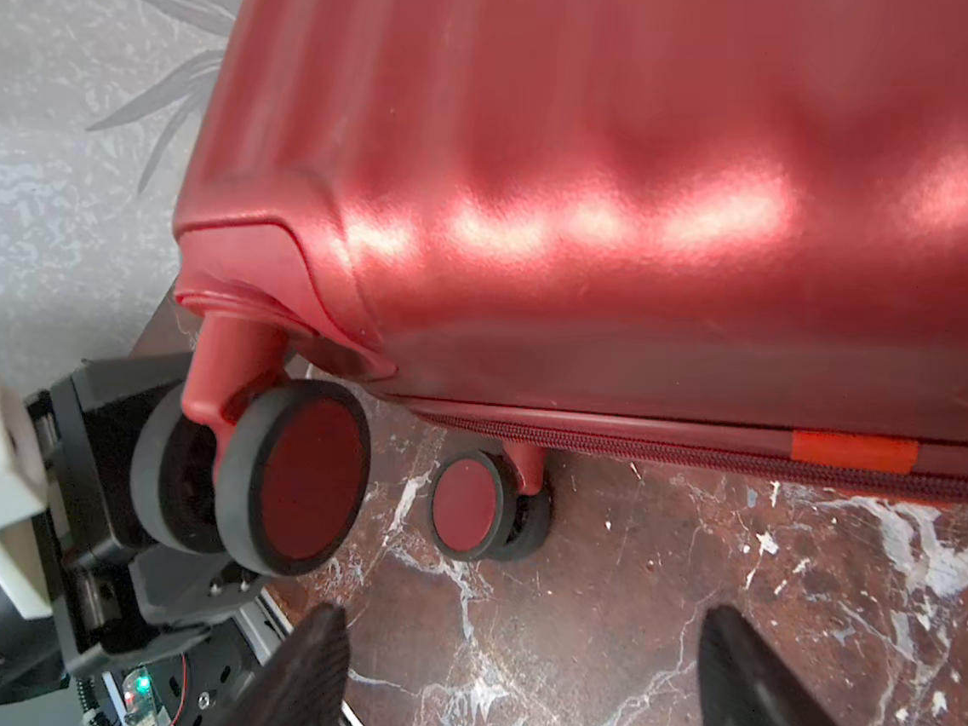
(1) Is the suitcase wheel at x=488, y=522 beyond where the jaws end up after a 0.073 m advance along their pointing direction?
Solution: Yes.
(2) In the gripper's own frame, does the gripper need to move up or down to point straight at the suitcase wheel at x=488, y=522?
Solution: It's down.
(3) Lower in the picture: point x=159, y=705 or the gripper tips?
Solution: Point x=159, y=705 is lower in the picture.
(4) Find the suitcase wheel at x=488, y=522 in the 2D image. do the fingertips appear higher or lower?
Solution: In the 2D image, the fingertips appear lower than the suitcase wheel at x=488, y=522.
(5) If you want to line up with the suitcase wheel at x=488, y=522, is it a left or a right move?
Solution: I'd say left.
